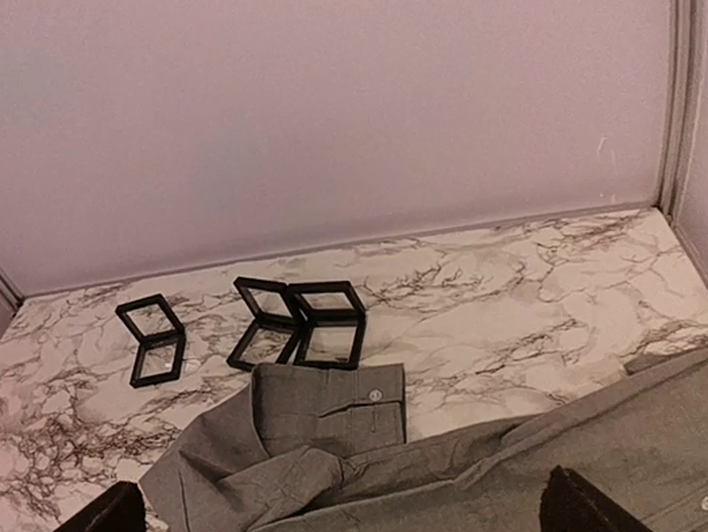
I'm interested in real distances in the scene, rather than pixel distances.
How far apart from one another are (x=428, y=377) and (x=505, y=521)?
16.7 cm

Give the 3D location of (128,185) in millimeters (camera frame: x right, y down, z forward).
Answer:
(-329, -119, 621)

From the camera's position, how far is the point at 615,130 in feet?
1.69

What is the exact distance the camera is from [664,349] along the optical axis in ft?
1.30

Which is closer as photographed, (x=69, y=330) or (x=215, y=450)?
(x=215, y=450)

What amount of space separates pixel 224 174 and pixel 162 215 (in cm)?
13.2

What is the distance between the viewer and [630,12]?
0.42m

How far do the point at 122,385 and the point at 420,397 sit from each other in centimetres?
37.7

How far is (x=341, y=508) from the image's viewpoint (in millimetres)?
326

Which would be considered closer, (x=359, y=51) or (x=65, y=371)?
(x=359, y=51)

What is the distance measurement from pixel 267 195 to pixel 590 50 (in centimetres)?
45.4

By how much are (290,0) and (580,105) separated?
362 millimetres

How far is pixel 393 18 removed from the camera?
46.0 centimetres

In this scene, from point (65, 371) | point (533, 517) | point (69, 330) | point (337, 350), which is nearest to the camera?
point (533, 517)

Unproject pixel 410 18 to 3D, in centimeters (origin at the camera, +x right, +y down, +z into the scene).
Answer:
(6.4, -27.1, 45.9)

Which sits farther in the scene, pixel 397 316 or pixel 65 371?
pixel 65 371

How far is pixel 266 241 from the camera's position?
67.3 centimetres

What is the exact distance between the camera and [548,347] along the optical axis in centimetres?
43.9

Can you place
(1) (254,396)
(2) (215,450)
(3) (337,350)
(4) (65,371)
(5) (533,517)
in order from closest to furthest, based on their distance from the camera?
(5) (533,517) → (2) (215,450) → (1) (254,396) → (3) (337,350) → (4) (65,371)

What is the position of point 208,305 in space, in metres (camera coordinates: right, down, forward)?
(-0.200, 0.054, 0.616)

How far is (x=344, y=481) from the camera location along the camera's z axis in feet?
1.20

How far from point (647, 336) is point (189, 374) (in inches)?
20.42

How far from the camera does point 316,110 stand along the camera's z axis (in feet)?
1.77
